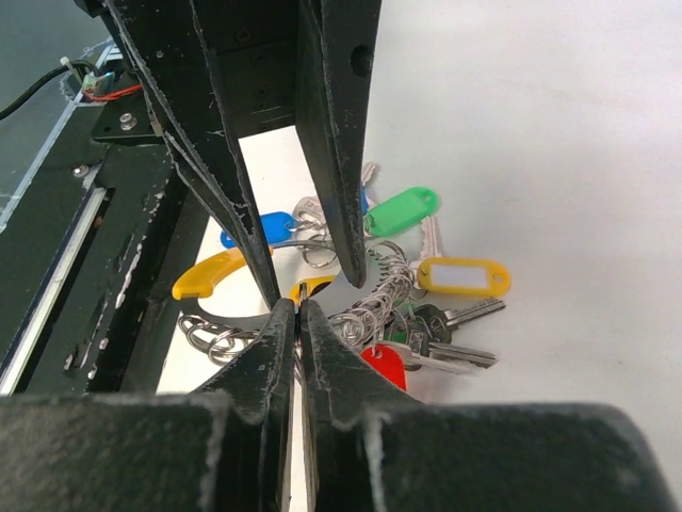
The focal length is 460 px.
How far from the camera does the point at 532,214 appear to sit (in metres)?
0.275

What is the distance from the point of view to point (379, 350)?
0.720 ft

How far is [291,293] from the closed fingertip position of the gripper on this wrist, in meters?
0.115

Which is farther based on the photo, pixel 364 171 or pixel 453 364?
pixel 364 171

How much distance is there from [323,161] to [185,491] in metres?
0.144

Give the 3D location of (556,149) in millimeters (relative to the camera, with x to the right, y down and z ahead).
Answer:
(135, -67, 299)

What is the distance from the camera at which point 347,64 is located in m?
0.142

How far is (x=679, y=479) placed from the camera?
7.79 inches

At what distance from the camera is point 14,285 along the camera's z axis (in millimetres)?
285

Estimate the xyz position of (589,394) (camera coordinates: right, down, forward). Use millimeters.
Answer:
(114, 63, 219)

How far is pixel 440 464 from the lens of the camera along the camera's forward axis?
0.103 feet

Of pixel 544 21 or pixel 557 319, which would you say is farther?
pixel 544 21

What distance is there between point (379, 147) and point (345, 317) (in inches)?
6.00

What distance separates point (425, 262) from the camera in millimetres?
262

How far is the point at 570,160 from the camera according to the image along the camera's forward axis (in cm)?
29.3

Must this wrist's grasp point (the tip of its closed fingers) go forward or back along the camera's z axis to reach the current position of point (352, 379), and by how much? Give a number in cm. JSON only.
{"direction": "back", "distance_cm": 6.4}

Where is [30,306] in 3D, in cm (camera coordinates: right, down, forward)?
(-19.8, 3.2, 27.4)

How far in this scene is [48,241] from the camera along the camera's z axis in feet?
0.994

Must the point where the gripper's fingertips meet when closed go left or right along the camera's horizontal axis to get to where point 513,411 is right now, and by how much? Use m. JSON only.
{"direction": "right", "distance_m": 0.027}

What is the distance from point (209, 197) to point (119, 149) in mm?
215

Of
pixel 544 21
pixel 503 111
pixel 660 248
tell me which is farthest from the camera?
pixel 544 21

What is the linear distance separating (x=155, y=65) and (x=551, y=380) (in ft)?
0.699

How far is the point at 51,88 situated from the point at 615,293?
476mm

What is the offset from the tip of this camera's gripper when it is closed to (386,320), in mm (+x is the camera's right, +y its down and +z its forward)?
(36, 14, 75)

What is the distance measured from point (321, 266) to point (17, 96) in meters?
0.358

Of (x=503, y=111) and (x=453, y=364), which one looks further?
(x=503, y=111)

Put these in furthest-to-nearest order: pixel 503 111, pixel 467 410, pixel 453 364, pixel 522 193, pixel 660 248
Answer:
pixel 503 111 > pixel 522 193 > pixel 660 248 > pixel 453 364 > pixel 467 410
